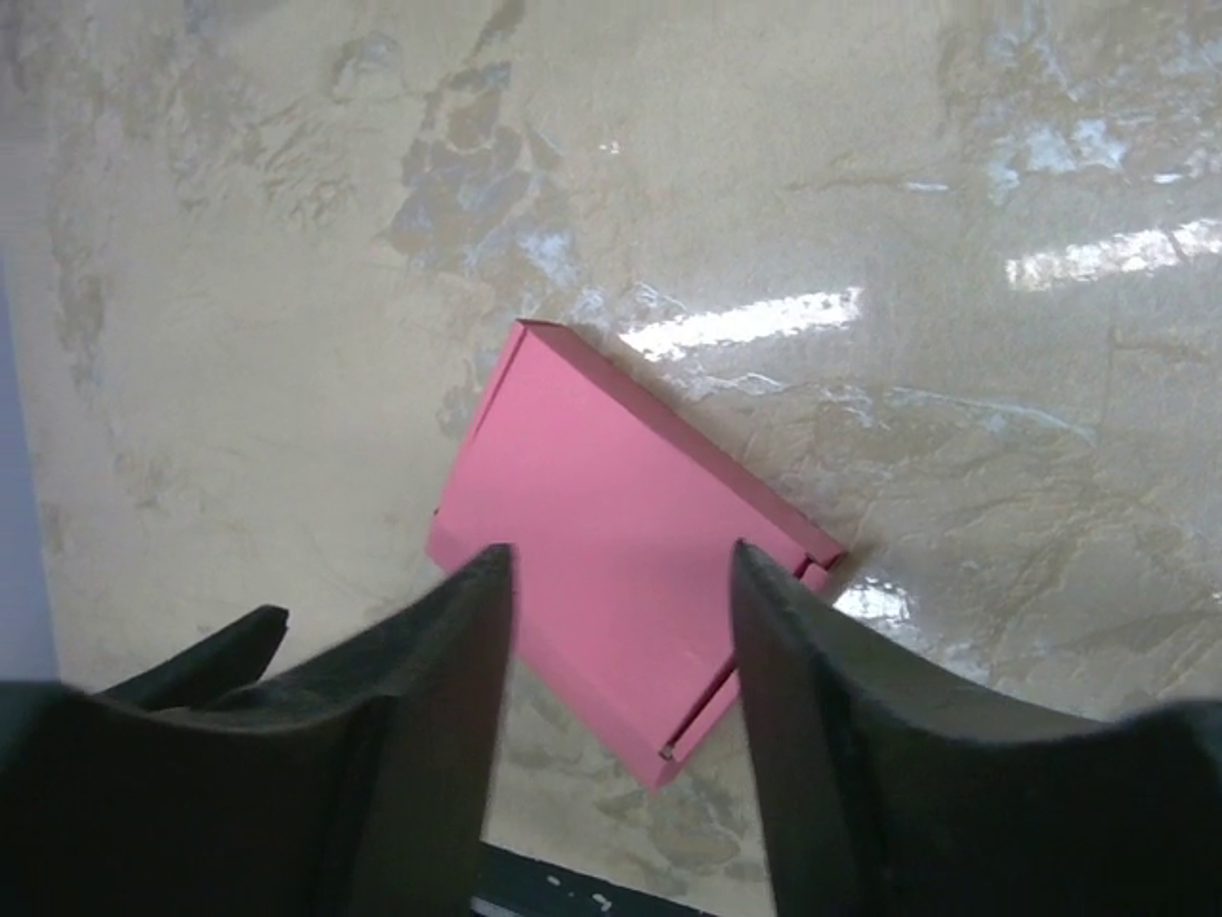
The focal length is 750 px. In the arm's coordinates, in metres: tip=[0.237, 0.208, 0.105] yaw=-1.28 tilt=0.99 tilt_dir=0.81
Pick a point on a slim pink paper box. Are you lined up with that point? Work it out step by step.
Slim pink paper box: pixel (621, 507)
Going straight down, the gripper lands at: (793, 518)
Error right in the picture ≈ -0.050 m
Error up in the picture ≈ 0.001 m
Picture right, in the arm's axes = (cos(yaw), sin(yaw)) = (cos(-1.28), sin(-1.28)) = (0.287, -0.958)
Picture up, in the arm's axes = (-sin(yaw), cos(yaw)) = (0.958, 0.287)
Move = error right * picture right + error up * picture up = -0.050 * (0.287, -0.958) + 0.001 * (0.958, 0.287) = (-0.013, 0.048) m
Target = tip + move = (0.237, 0.208) + (-0.013, 0.048) = (0.224, 0.256) m
Distance to move = sqrt((-0.013)^2 + 0.048^2) = 0.050 m
Lined up (within 0.02 m)? 0.050 >= 0.02, so no
